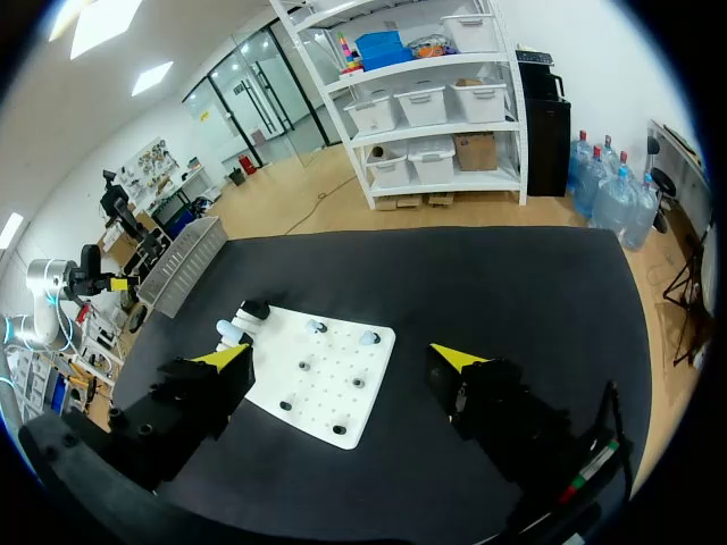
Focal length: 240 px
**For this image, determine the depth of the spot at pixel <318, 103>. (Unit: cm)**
294.4

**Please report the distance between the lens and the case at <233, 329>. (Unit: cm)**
33.1

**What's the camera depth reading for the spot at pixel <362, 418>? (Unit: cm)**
22.6

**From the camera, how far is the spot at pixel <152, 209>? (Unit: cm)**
285.9

